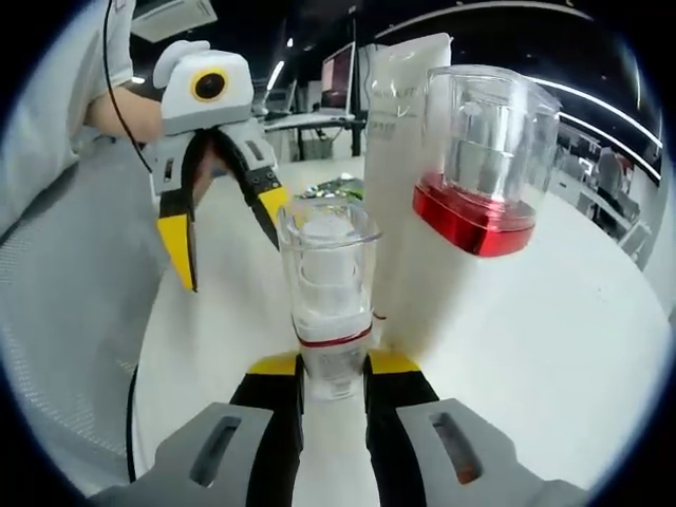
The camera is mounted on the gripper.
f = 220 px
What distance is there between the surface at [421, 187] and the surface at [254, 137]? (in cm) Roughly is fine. Between the surface at [421, 187] and the surface at [254, 137], the distance is 15 centimetres.
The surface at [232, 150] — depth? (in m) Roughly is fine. Measured from the camera, the surface at [232, 150] is 0.15 metres away.
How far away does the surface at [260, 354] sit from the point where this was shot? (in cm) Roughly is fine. The range from the camera to the surface at [260, 354] is 15 centimetres.
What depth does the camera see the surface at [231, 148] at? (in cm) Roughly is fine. The camera sees the surface at [231, 148] at a depth of 15 centimetres.
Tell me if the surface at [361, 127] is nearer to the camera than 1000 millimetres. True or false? true
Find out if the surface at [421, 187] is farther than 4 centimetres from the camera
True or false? true
